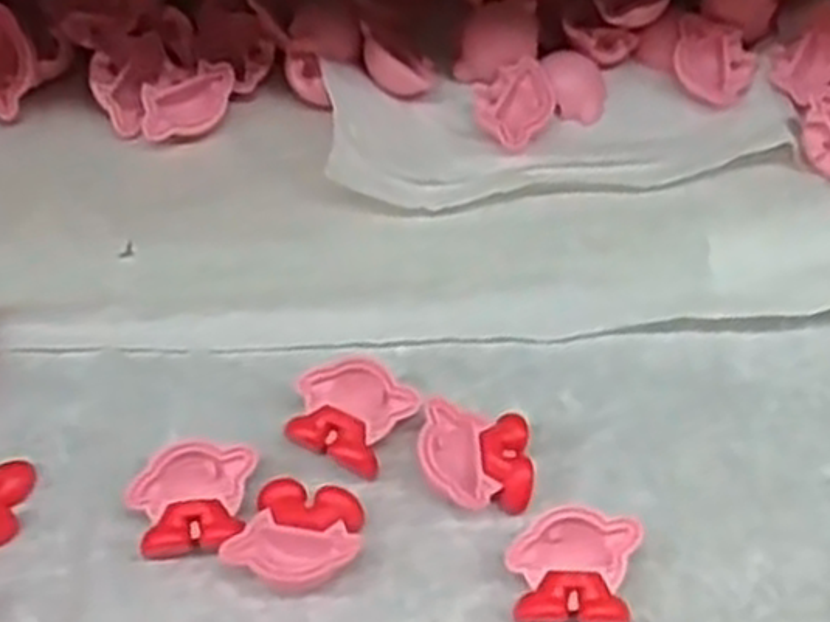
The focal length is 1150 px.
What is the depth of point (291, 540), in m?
0.33
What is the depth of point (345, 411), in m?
0.35
